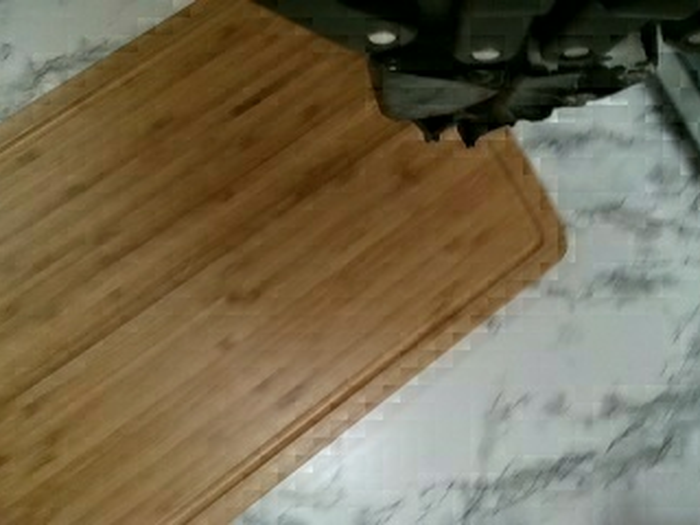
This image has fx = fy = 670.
The camera is separated from the point at <9, 149> by 17.5 inches.
The cutting board at <184, 318> is at a depth of 16.9 inches.
The range from the camera to the point at <241, 272> is 17.2 inches.
The cutting board at <184, 318> lies at a distance from the point at <101, 40> of about 8.5 inches.
